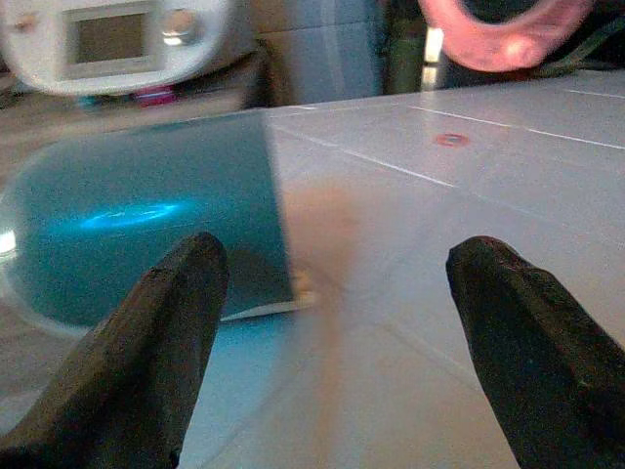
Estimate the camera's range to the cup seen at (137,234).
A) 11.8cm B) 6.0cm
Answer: A)
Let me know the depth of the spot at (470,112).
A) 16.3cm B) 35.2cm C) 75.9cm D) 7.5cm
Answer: B)
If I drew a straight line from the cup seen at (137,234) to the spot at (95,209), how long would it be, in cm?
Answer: 1.5cm
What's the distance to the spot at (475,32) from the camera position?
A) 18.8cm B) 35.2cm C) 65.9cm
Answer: B)
